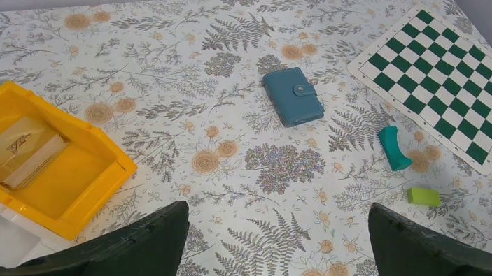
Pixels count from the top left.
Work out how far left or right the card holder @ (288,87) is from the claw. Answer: 1.6 cm to the right
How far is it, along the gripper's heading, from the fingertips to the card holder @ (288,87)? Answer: 36.6 cm
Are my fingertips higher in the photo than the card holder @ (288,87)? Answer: no
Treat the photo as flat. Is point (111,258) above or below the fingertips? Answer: below
